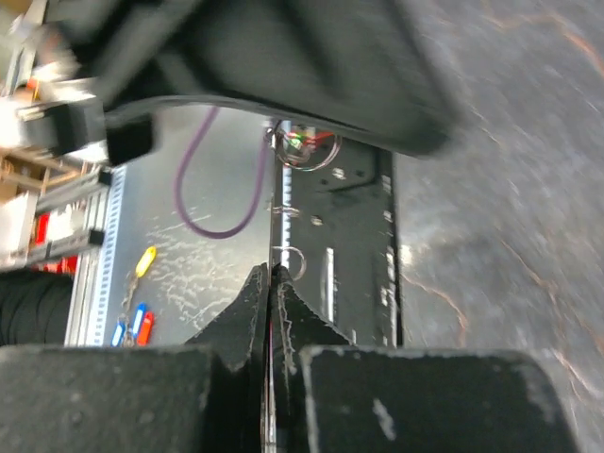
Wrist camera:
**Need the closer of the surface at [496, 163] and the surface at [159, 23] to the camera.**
surface at [159, 23]

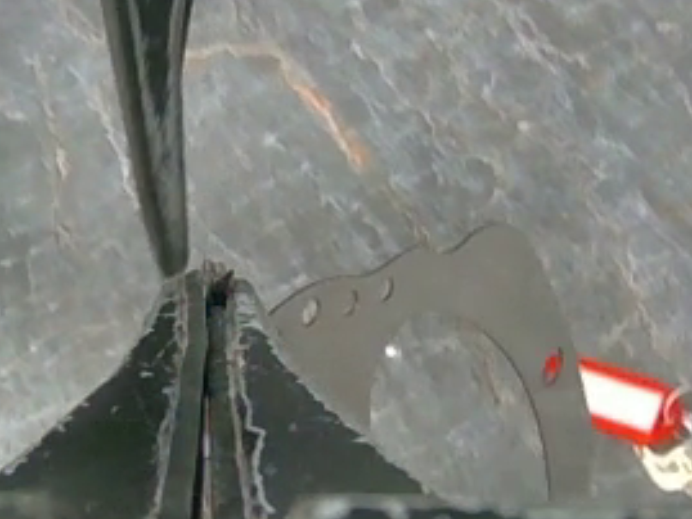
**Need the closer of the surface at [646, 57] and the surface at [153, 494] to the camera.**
surface at [153, 494]

